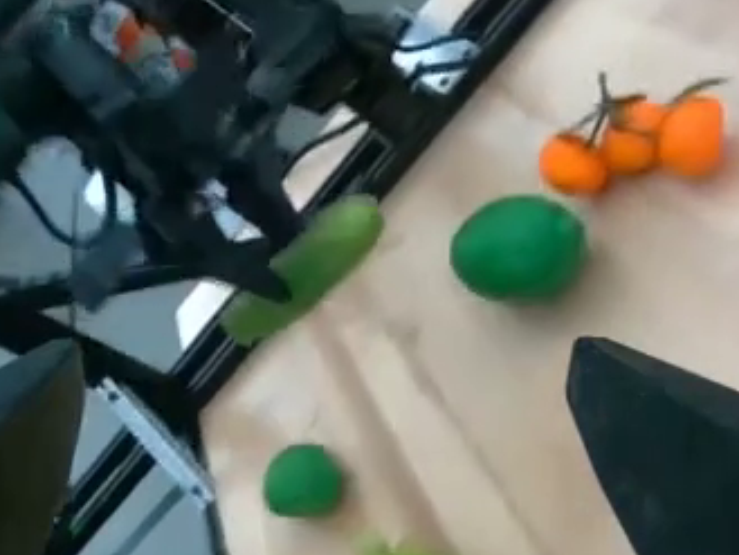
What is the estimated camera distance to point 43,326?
2.024 ft

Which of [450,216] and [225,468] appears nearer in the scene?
[450,216]

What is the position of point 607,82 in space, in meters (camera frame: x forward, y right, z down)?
(0.543, 0.167, -0.140)

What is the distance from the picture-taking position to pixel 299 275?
0.400m

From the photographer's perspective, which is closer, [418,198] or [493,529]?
[493,529]

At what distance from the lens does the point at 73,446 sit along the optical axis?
97mm

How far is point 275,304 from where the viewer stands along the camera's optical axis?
1.356 ft

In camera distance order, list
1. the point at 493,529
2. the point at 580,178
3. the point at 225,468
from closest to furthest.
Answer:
the point at 493,529
the point at 580,178
the point at 225,468

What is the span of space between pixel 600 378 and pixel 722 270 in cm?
34.8

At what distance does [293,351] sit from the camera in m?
0.666

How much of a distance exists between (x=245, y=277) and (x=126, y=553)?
2212mm

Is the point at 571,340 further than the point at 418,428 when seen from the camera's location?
No

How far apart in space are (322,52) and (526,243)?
9.32 inches

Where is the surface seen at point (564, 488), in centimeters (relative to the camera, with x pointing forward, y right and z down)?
(42.1, 10.3, 11.4)

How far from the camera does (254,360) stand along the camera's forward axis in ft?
2.297

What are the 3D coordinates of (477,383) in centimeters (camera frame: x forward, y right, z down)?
(49.7, 6.8, 6.9)

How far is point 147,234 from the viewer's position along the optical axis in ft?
1.183

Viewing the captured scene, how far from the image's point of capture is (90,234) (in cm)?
36.6

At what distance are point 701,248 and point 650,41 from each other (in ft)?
0.592

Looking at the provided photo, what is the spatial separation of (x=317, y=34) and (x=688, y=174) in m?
0.284

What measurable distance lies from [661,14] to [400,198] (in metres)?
0.242

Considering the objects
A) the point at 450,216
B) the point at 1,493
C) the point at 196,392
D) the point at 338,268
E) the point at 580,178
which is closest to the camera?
the point at 1,493

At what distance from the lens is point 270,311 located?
419mm
